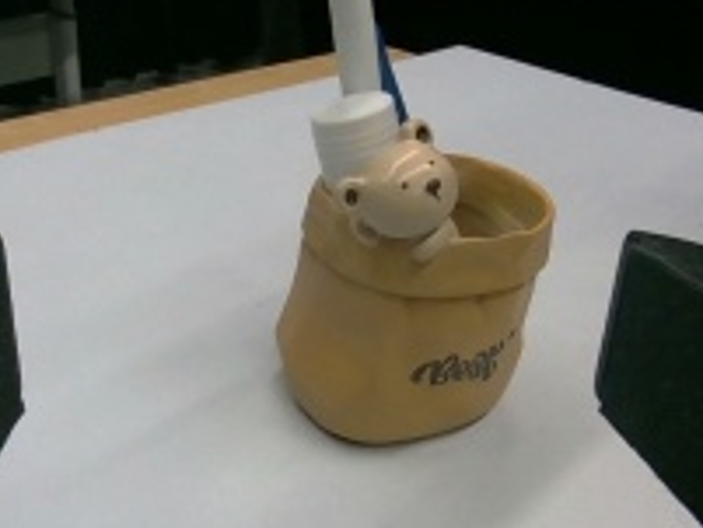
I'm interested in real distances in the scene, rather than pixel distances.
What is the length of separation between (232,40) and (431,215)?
106.48 inches

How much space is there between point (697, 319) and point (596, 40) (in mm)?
1104

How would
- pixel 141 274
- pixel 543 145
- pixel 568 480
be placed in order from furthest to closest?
1. pixel 543 145
2. pixel 141 274
3. pixel 568 480

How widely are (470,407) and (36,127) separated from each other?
39.8 cm

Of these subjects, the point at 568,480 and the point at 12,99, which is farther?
the point at 12,99

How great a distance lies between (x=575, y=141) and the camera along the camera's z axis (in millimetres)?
546

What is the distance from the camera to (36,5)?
2131mm

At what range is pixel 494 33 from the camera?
1255mm

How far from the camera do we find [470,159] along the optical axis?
0.282m

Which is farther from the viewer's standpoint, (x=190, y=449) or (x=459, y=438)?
(x=459, y=438)

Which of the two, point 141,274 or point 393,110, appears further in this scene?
point 141,274

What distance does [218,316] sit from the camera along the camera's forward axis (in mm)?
314

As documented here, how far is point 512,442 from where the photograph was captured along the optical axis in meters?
0.269

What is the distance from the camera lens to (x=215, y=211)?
0.397 meters

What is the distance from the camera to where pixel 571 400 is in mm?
295

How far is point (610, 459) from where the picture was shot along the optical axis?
10.52 inches

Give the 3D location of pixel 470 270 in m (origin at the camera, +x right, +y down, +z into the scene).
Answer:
(0.034, 0.002, 0.230)

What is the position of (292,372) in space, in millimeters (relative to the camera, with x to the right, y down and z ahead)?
(-21, 37, 259)

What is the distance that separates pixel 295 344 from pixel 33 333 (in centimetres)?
11.2

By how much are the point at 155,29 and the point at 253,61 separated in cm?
45.5

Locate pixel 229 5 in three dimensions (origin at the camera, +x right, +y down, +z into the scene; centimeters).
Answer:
(-43.4, -90.3, 268.4)

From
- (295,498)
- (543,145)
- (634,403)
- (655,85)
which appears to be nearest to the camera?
(634,403)

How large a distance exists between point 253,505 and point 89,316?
0.120 metres
